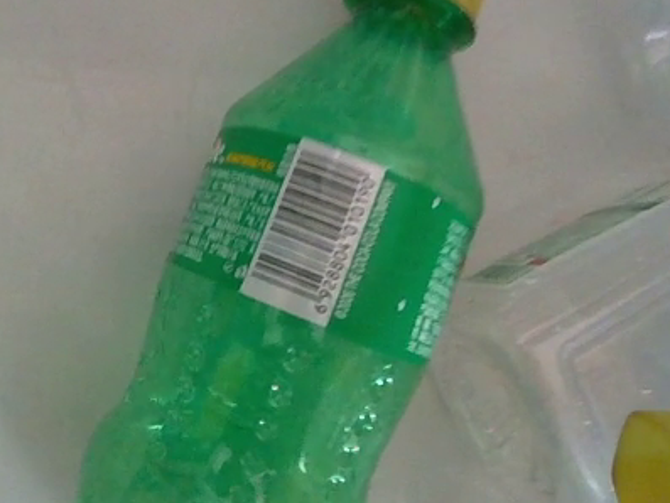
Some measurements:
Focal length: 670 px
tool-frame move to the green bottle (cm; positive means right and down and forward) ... (+0.4, -0.4, +2.9)
